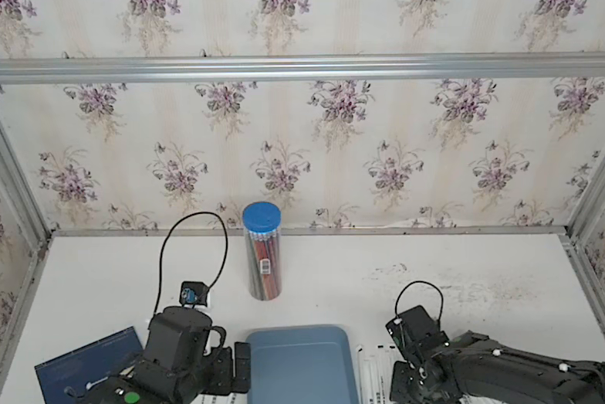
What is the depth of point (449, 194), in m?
1.22
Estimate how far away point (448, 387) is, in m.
0.71
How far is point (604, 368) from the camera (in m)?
0.54
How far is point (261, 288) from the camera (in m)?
1.09
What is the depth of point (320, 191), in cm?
120.6
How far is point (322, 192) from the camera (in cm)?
120.7
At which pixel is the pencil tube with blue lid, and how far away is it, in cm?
(262, 220), 97.8 cm
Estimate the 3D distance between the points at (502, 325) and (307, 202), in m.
0.47
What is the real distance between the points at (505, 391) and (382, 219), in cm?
69.5
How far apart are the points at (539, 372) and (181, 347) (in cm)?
37.6
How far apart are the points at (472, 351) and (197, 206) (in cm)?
73.2
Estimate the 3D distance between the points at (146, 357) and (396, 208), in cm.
78.4
